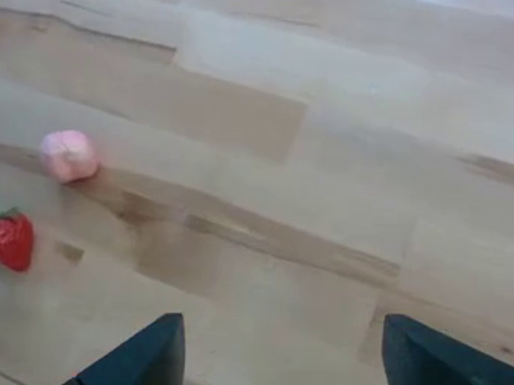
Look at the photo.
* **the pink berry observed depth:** 11.2 inches
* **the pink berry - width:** 1.3 inches
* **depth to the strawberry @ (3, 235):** 11.2 inches
